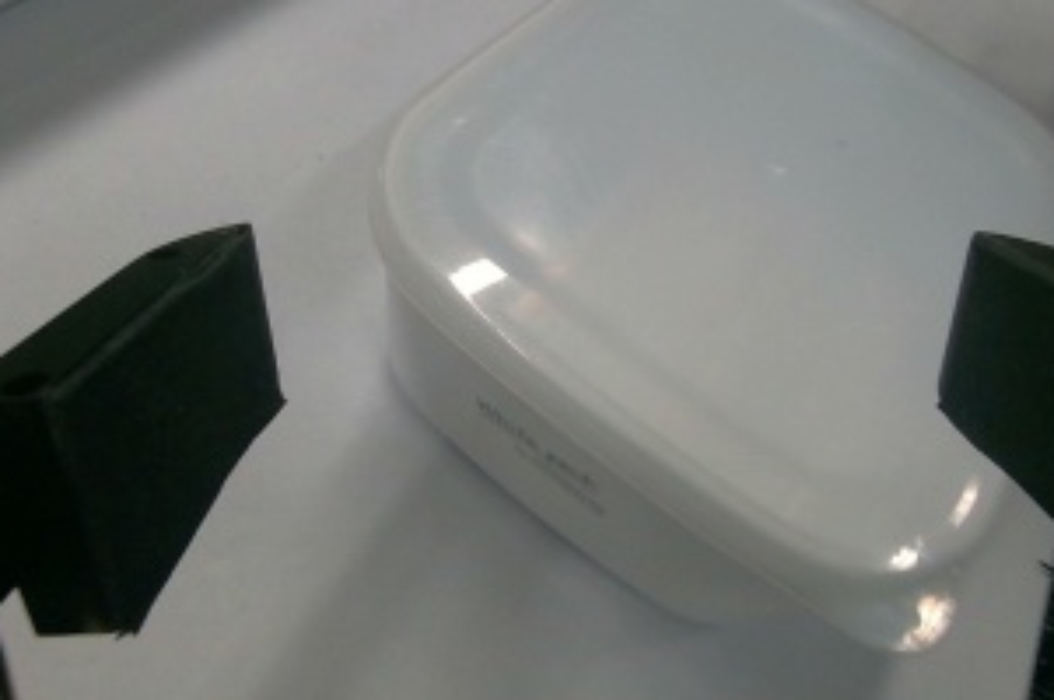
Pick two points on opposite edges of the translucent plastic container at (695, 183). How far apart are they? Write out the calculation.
Physical size ≈ 13.1 cm
Edges: (571, 540), (890, 25)
Size in the image = √((890 - 571)² + (540 - 25)²) = 606 px
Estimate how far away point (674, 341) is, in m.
0.118
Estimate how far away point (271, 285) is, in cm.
18.0
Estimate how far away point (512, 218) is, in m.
0.123
